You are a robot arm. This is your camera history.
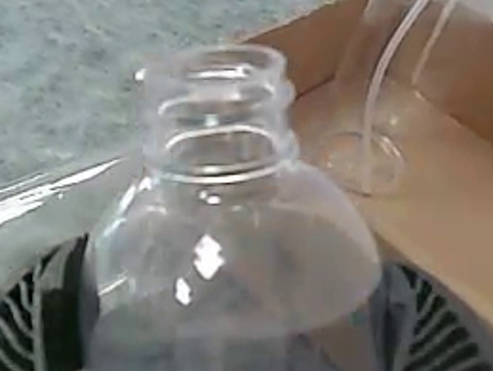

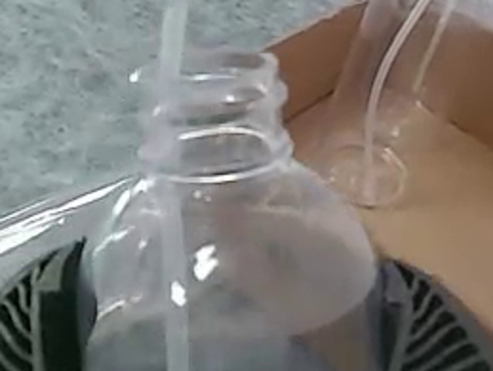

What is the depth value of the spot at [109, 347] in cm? about 12.4 cm
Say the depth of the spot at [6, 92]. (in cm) about 33.9 cm
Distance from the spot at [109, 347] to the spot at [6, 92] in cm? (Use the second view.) about 23.6 cm
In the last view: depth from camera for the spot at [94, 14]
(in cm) about 39.8 cm
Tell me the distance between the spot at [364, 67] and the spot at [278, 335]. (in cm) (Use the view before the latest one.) about 24.3 cm
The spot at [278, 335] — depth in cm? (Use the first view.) about 11.4 cm
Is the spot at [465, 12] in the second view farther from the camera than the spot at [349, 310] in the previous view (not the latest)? yes
